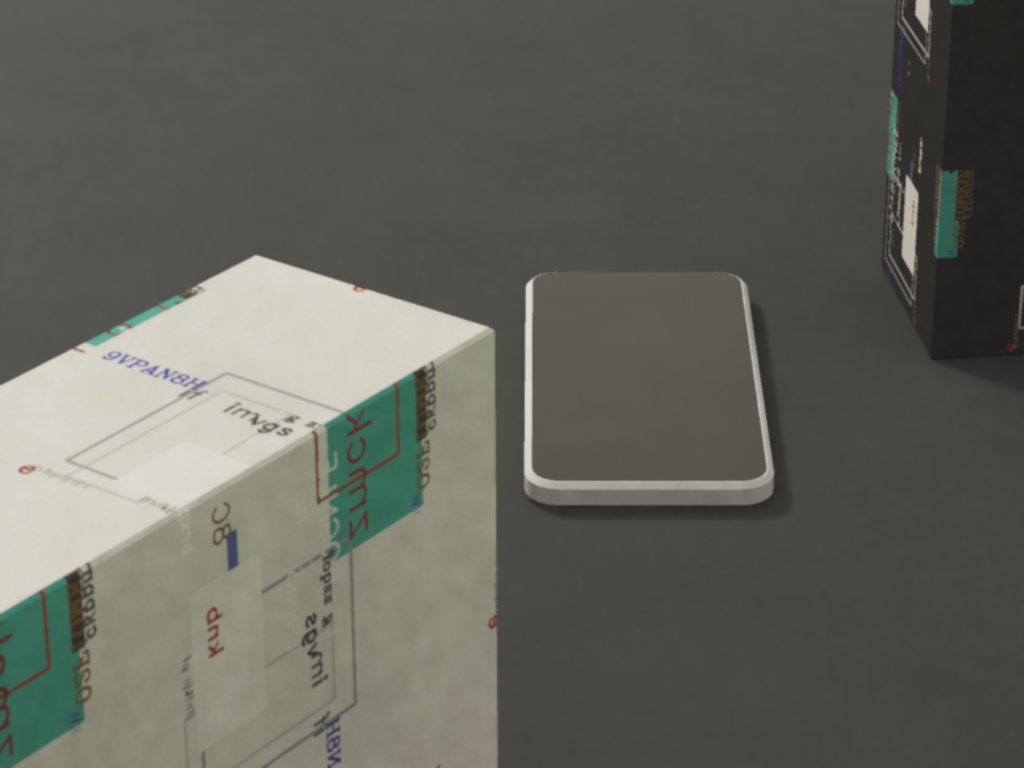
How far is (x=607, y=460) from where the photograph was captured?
87.7cm

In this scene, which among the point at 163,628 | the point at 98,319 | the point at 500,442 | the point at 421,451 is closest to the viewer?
the point at 163,628

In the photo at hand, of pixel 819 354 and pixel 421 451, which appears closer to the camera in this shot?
pixel 421 451

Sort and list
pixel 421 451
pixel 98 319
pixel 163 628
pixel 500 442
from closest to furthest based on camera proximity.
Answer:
pixel 163 628
pixel 421 451
pixel 500 442
pixel 98 319

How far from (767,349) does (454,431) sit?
0.37 meters

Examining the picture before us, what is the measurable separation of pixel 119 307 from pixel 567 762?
0.30 metres

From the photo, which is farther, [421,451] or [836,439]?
[836,439]

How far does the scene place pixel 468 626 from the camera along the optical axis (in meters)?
0.62

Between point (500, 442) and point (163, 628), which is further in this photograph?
point (500, 442)

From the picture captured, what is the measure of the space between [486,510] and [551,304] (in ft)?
1.16

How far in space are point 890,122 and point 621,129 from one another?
15.7 cm

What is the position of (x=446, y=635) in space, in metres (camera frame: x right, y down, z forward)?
(-0.013, 0.050, 0.619)

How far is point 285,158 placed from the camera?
1.10 metres

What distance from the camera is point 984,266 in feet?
3.08

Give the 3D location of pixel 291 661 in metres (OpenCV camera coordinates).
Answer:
(-0.041, 0.051, 0.578)

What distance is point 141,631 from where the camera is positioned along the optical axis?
1.766 ft

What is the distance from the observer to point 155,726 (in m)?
0.55

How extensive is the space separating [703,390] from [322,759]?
1.121ft

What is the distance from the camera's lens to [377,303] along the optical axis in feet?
2.02

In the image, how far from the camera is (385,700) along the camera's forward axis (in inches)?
23.91

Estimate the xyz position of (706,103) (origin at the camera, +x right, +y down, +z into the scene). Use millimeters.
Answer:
(71, -103, 1146)

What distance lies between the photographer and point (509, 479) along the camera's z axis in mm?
884

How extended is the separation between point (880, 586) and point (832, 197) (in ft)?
0.87
